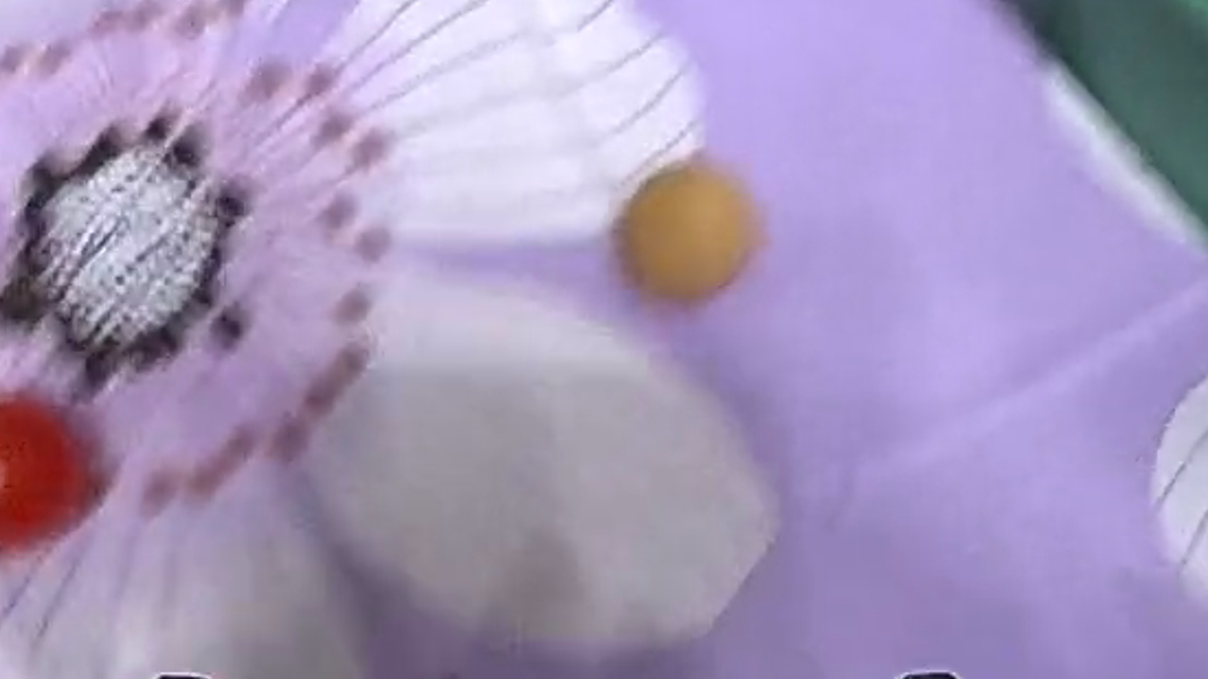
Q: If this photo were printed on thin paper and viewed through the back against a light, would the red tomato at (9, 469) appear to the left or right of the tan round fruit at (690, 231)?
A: Right.
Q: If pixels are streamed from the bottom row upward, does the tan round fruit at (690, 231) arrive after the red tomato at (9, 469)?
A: Yes.
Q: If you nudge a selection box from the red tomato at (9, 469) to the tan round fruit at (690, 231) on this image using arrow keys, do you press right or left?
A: Right.
